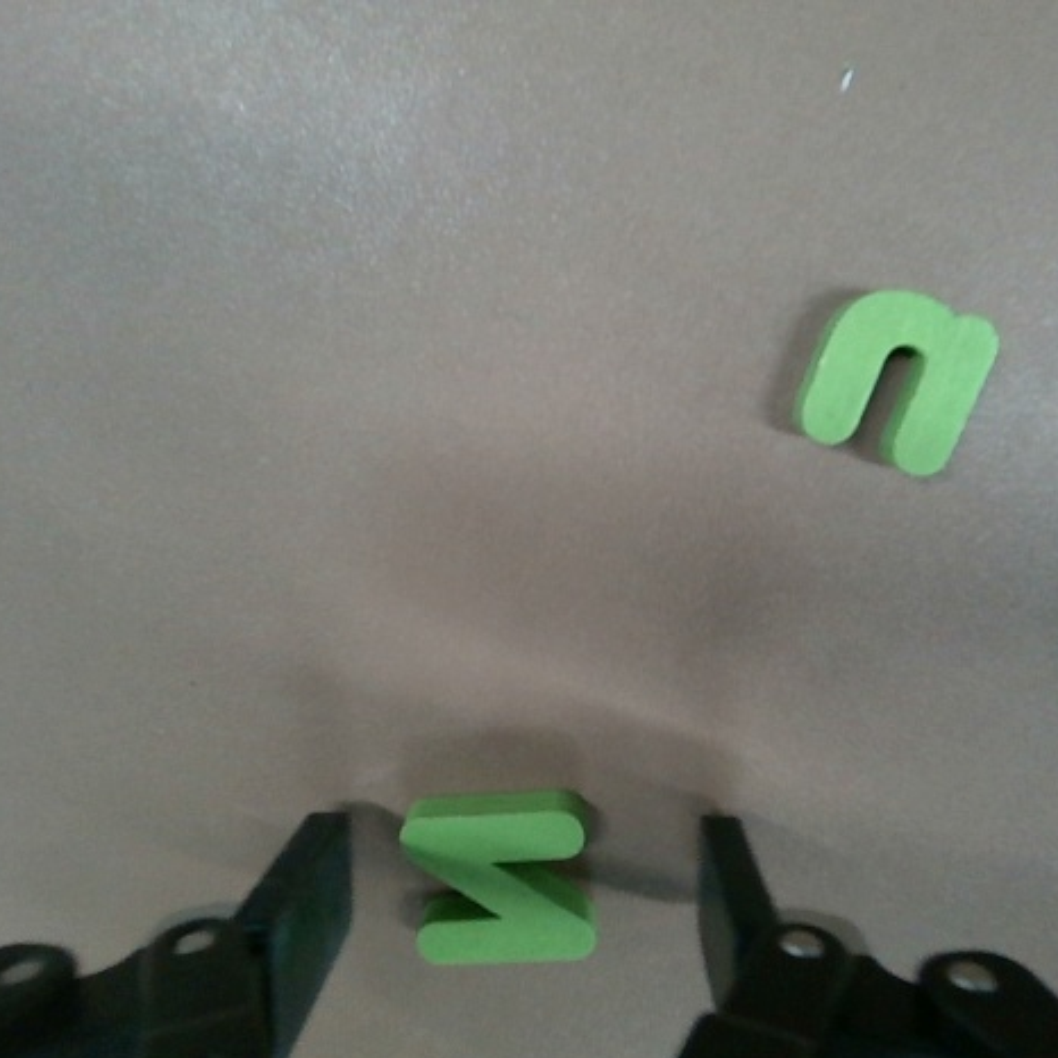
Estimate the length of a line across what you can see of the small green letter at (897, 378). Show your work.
Real span ≈ 2.4 cm
Opposite edges: (820, 348), (969, 407)
Apparent span = √((969 − 820)² + (407 − 348)²) = 160 px
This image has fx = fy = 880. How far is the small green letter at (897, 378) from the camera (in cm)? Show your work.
Depth = focal length × real span / apparent span = 880 × 2.4 / 160 = 13.2 cm
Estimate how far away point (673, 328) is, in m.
0.135
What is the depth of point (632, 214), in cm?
13.1
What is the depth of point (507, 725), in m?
0.153
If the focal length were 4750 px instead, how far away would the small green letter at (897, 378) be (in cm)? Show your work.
Depth = focal length × real span / apparent span = 4750 × 2.4 / 160 = 71.2 cm
